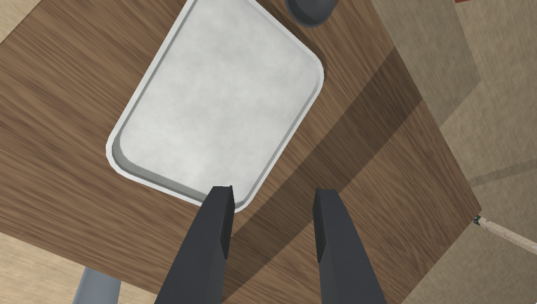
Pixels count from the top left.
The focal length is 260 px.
Input: Along the direction of approach, how far does the surface at (244, 68) lie ahead of the tips? No need to be exact.
Output: Around 11 in.
Input: Along the direction of approach, how far does the tray seen at (216, 103) lie ahead of the tips? No need to be exact.
Output: Around 10 in.
Input: Along the direction of approach, how far does the surface at (196, 10) lie ahead of the tips? No need to be exact.
Output: Around 11 in.
Input: Along the direction of approach, how far does the surface at (71, 47) lie ahead of the tips? No need to be exact.
Output: Around 9 in.
Input: Would you say the tray seen at (216, 103) is left or right of the gripper?
Output: Left.
Input: How far must the arm move sideways so the gripper is aligned with the surface at (244, 68)? No need to be exact.
Output: 2 in to the left.
Input: lateral delta fingertips to the surface at (71, 47)
No need to be exact.
Output: 9 in to the left.
Input: Please check if the fingers are aligned to the surface at (196, 10) within 2 in.
Output: No.
